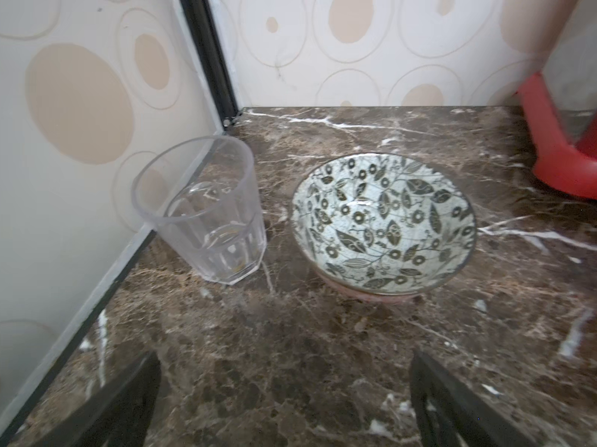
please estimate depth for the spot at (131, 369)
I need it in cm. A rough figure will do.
Its depth is about 8 cm.
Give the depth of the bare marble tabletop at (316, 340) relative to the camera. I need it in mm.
179 mm.
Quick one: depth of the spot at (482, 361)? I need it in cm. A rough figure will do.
Estimated at 16 cm.
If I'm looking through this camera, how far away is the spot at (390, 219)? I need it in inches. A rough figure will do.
Maybe 9 in.
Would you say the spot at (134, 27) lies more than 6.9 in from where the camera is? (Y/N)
Y
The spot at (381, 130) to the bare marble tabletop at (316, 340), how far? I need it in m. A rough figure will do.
Just about 0.26 m.
